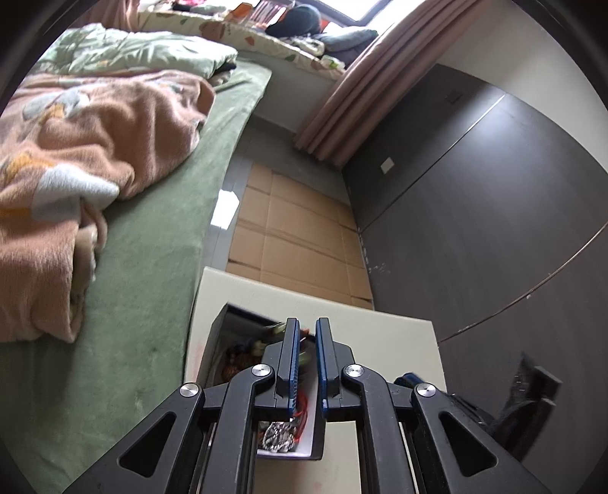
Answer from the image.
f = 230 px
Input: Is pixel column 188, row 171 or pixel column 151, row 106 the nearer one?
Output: pixel column 151, row 106
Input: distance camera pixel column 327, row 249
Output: 1.103 m
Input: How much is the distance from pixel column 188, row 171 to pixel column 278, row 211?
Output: 0.775 m
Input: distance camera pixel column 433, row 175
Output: 0.920 m
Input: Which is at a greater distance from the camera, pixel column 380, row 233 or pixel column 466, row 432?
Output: pixel column 380, row 233
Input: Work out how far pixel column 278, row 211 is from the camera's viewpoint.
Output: 1.071 m
